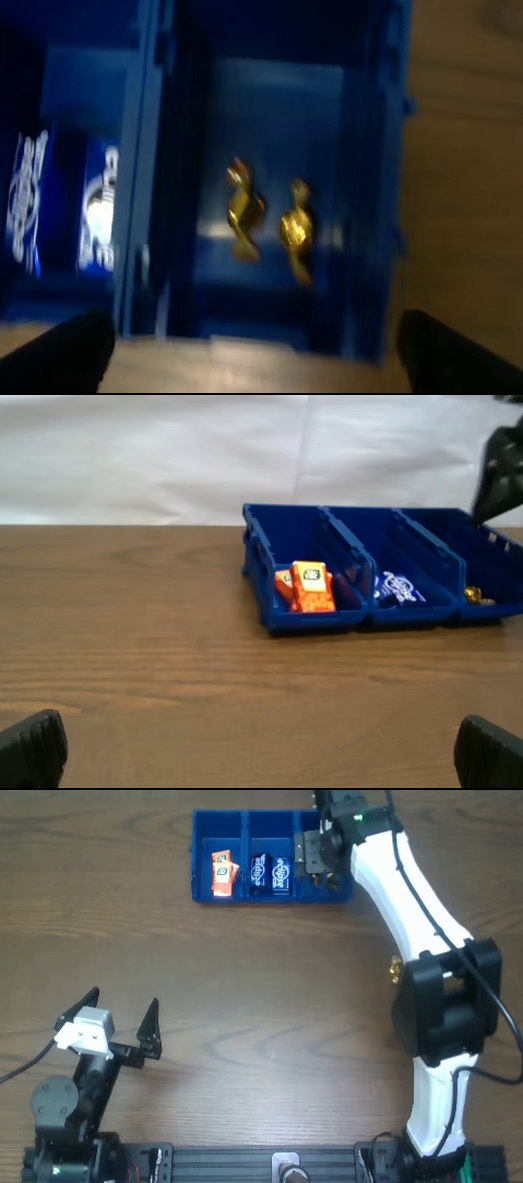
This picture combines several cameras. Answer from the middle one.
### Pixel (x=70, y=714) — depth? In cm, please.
30.1 cm

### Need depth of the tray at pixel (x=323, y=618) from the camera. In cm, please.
38.9 cm

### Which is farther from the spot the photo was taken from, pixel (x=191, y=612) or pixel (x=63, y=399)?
pixel (x=63, y=399)

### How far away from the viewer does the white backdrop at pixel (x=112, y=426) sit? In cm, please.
51.9 cm

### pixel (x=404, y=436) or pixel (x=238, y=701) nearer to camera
pixel (x=238, y=701)

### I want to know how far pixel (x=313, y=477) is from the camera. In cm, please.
61.2 cm

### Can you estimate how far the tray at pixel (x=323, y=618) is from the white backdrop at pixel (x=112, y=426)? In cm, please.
37.4 cm

